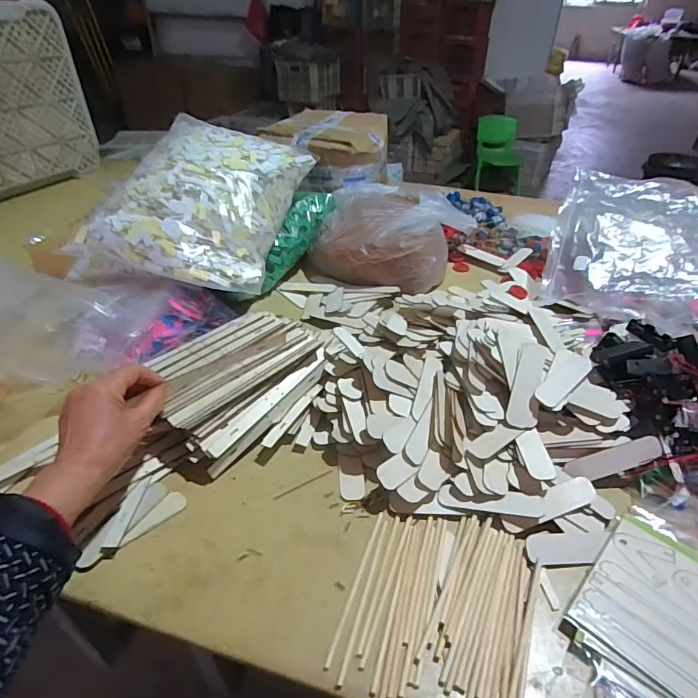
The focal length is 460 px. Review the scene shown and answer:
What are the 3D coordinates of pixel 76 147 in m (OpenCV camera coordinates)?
(-0.732, -0.542, 1.256)

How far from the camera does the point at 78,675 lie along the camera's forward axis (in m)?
0.95

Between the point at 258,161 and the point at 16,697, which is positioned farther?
the point at 16,697

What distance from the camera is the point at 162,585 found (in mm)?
408

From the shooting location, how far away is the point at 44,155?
1.20 meters

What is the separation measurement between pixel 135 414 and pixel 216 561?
15.9 cm

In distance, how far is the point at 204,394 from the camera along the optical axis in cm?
51.3

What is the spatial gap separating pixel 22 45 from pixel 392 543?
1.36m

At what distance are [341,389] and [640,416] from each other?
0.35m

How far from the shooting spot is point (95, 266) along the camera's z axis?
74.0 centimetres

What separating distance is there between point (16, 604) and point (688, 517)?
23.68 inches

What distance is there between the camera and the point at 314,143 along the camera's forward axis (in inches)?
37.75

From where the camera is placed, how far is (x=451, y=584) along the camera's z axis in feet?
1.35

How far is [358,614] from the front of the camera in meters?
0.39

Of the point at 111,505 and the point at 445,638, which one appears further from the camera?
the point at 111,505

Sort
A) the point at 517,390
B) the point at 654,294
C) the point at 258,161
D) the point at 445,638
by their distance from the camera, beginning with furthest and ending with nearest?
the point at 258,161 → the point at 654,294 → the point at 517,390 → the point at 445,638

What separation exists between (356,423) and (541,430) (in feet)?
0.69

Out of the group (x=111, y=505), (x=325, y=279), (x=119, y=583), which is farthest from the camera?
(x=325, y=279)

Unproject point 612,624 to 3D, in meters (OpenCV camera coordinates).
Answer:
(0.222, 0.232, 0.373)

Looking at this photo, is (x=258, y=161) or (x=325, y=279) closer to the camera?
(x=258, y=161)

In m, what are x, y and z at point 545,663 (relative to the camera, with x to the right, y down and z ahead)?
(0.160, 0.257, 0.362)

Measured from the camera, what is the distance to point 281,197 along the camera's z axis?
751 mm

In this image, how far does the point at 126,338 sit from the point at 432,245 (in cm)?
51.5
